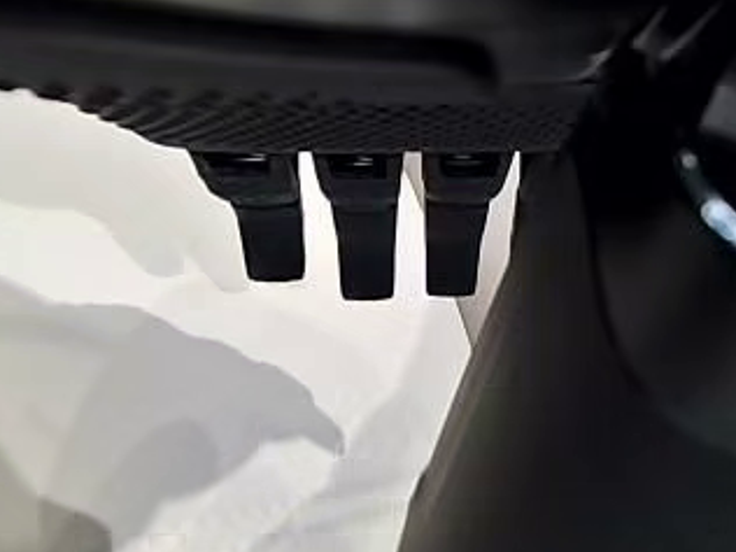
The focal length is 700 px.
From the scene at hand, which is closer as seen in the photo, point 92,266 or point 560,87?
point 560,87

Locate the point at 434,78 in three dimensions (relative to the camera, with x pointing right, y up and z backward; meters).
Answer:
(0.006, 0.018, -0.064)

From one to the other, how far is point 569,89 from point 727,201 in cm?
2.0

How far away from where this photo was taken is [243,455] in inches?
8.25

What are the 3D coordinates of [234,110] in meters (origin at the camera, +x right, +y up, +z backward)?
(-0.014, 0.018, -0.078)

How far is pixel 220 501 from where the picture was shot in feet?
0.645

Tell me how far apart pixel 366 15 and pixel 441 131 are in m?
0.026

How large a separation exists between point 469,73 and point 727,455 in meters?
0.040

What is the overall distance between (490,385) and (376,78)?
0.035 m

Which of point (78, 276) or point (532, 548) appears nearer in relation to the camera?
point (532, 548)

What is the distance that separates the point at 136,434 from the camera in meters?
0.189

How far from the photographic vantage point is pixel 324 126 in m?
0.081

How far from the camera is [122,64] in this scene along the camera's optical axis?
6.5cm

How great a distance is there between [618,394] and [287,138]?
0.159 feet

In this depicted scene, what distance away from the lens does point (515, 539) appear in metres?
0.075

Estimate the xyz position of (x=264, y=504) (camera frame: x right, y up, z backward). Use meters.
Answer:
(-0.028, -0.063, -0.207)

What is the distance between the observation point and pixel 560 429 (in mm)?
67

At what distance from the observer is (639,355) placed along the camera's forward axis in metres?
0.059

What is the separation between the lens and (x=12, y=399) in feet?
0.557
